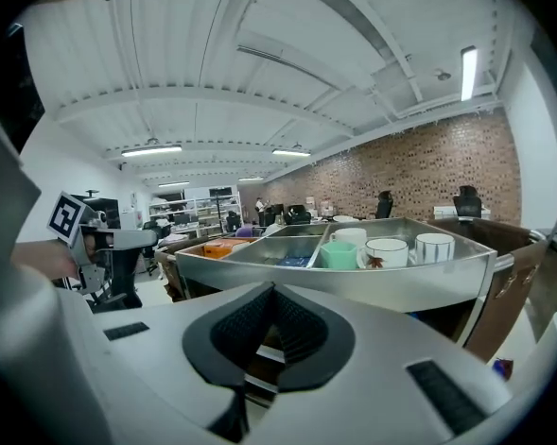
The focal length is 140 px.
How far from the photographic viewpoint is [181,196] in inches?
174.99

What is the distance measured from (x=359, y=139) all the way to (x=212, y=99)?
3218 mm

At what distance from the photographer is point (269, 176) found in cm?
506.7

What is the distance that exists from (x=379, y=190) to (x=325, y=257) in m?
3.554

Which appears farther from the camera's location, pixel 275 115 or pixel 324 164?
pixel 324 164

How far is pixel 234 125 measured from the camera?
7.953 ft

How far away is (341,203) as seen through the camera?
3849 millimetres

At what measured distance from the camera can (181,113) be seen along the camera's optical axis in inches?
66.68

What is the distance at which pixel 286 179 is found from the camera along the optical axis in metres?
5.480

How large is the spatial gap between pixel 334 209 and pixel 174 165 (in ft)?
16.593

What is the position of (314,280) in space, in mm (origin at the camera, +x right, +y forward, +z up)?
(57, 218, -93)

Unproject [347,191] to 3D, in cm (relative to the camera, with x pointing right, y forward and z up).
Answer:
(188.1, 361.3, 83.5)

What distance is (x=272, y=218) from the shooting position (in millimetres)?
3562

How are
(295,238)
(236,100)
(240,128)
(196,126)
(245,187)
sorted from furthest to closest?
(245,187) > (240,128) > (196,126) > (236,100) > (295,238)

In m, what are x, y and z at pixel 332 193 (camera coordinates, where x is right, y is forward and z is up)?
(1.600, 4.030, 0.859)

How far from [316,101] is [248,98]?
1.168 m

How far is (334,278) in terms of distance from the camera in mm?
203

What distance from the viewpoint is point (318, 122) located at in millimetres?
2376

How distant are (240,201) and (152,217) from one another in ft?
11.034

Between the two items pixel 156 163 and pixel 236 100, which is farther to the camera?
pixel 156 163

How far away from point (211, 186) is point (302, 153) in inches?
127.03

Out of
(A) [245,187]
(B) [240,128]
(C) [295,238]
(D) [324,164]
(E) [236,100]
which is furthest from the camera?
(A) [245,187]

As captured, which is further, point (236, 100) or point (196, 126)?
point (196, 126)
